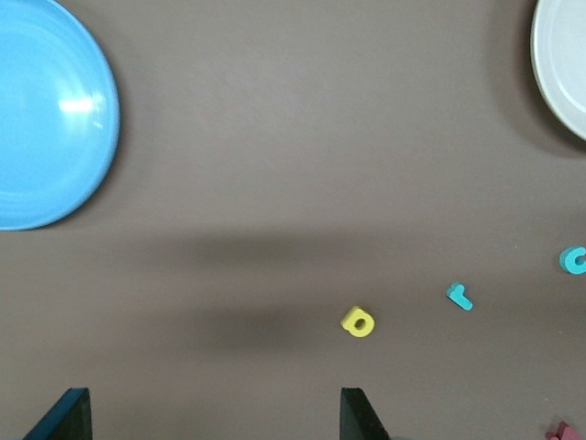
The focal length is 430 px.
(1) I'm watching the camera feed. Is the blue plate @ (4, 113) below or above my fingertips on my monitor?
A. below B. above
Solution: B
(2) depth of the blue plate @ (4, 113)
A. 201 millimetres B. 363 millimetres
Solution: B
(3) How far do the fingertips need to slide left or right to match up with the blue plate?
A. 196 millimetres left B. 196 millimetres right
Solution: A
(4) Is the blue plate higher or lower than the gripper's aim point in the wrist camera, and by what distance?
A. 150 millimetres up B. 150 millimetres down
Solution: A
